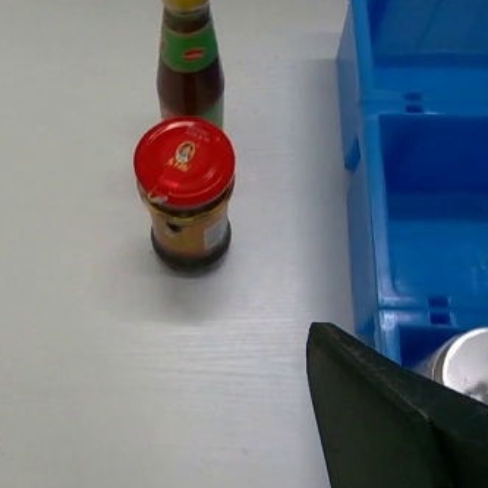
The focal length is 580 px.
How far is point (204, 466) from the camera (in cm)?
42.7
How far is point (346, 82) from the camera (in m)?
0.501
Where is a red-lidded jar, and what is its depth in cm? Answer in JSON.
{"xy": [185, 157], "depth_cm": 36.8}
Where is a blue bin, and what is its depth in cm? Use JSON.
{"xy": [478, 211], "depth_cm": 48.1}
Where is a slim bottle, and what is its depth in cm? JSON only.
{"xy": [188, 59], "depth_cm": 39.5}
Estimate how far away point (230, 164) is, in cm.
36.5
